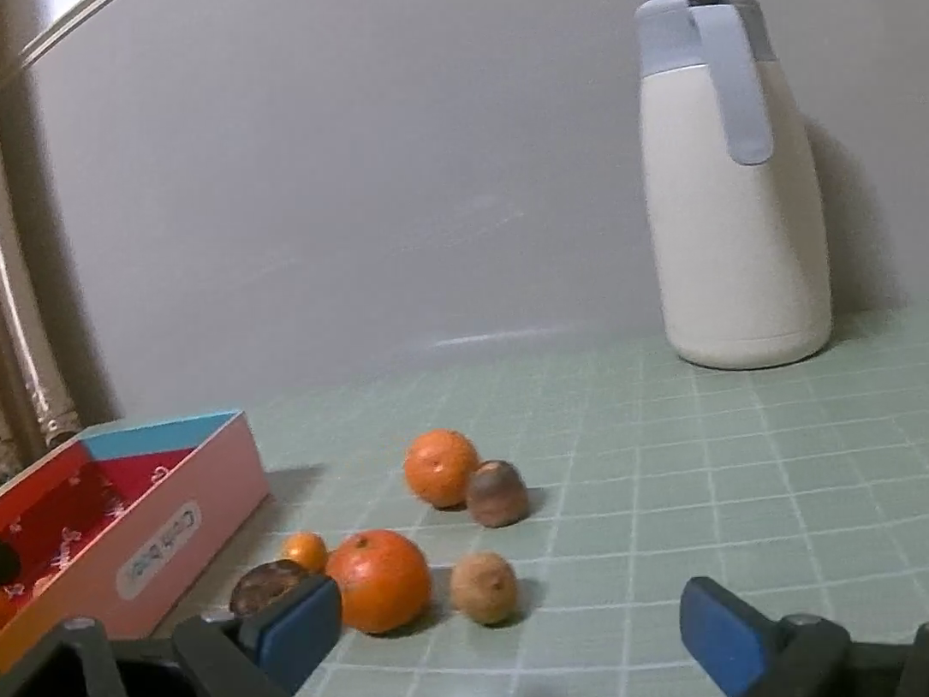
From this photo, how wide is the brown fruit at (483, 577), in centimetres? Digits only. 2.5
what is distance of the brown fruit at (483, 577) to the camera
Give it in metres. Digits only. 0.234
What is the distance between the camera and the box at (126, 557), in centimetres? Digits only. 25.9
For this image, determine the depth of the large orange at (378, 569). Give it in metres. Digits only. 0.236
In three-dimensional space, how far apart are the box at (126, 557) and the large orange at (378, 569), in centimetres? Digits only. 13.4
